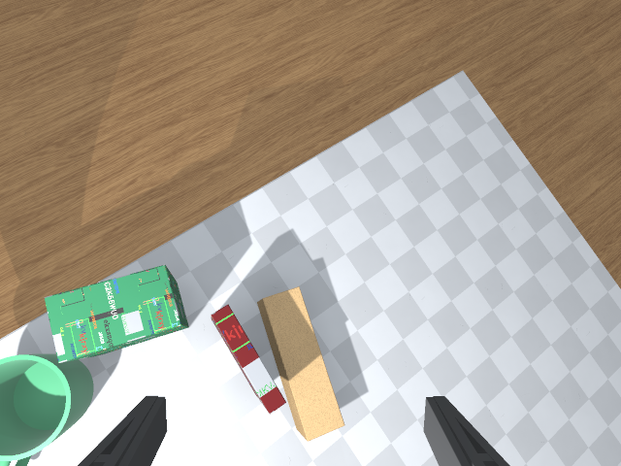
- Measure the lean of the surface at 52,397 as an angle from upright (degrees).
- 90°
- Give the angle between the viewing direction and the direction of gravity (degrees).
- 18°
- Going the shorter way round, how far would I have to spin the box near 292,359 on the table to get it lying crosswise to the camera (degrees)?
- 71°
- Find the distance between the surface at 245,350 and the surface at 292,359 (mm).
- 92 millimeters
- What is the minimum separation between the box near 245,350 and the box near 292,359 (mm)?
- 17 millimeters
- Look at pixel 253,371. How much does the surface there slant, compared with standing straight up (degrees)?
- 89°
